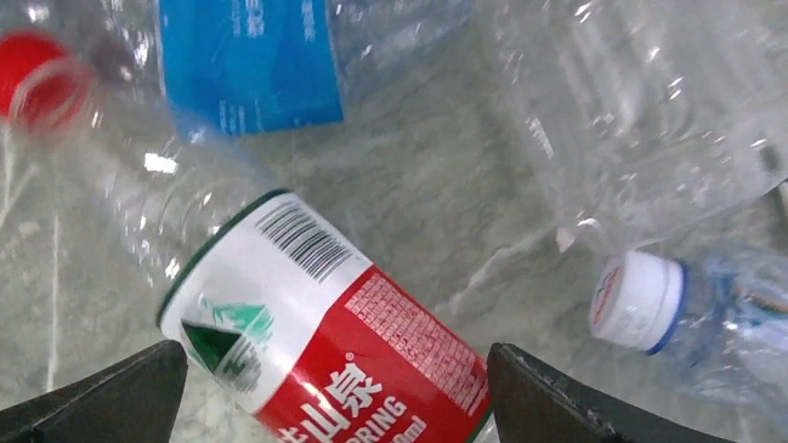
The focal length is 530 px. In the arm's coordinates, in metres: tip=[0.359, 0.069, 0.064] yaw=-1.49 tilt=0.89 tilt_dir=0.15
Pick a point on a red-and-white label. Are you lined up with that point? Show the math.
Red-and-white label: pixel (345, 367)
Going straight down, the gripper lands at: (336, 355)
Error right in the image ≈ 0.005 m
Error up in the image ≈ 0.000 m
Image right, in the arm's axes = (cos(yaw), sin(yaw)) = (cos(-1.49), sin(-1.49)) = (0.081, -0.997)
Image up, in the arm's axes = (-sin(yaw), cos(yaw)) = (0.997, 0.081)
Move = error right · image right + error up · image up = 0.005 · (0.081, -0.997) + 0.000 · (0.997, 0.081) = (0.000, -0.005) m
Goal = tip + move = (0.359, 0.069) + (0.000, -0.005) = (0.359, 0.064) m
Length of the move = √(0.000² + (-0.005)²) = 0.005 m
Lined up (within 0.02 m)? 0.005 < 0.02, so yes
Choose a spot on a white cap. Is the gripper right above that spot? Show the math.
White cap: pixel (635, 306)
Going straight down, the gripper lands at: (336, 355)
Error right in the image ≈ 0.091 m
Error up in the image ≈ 0.014 m
Image right, in the arm's axes = (cos(yaw), sin(yaw)) = (cos(-1.49), sin(-1.49)) = (0.081, -0.997)
Image up, in the arm's axes = (-sin(yaw), cos(yaw)) = (0.997, 0.081)
Move = error right · image right + error up · image up = 0.091 · (0.081, -0.997) + 0.014 · (0.997, 0.081) = (0.021, -0.090) m
Goal = tip + move = (0.359, 0.069) + (0.021, -0.090) = (0.380, -0.021) m
Length of the move = √(0.021² + (-0.090)²) = 0.092 m
Lined up (within 0.02 m)? 0.092 ≥ 0.02, so no
